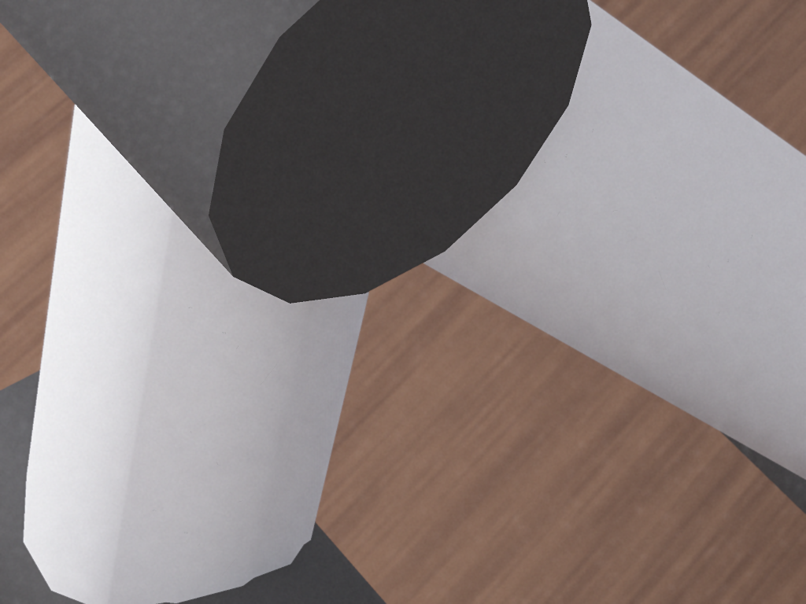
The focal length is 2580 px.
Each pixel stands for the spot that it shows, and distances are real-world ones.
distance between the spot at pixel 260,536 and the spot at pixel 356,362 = 27.0 cm
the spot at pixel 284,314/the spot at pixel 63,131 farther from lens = the spot at pixel 63,131
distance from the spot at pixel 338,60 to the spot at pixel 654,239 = 13.6 cm
